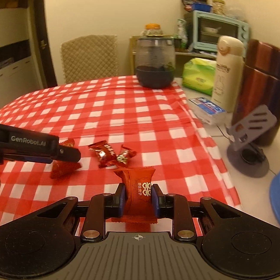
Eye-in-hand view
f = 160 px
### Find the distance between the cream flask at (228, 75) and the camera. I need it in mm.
around 310 millimeters

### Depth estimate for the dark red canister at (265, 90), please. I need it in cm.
around 21.0 centimeters

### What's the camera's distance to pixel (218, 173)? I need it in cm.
around 21.1 centimeters

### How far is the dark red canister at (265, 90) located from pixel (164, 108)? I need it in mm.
around 230 millimeters

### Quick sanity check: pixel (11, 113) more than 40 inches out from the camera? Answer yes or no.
no

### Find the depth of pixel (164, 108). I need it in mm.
around 367 millimeters

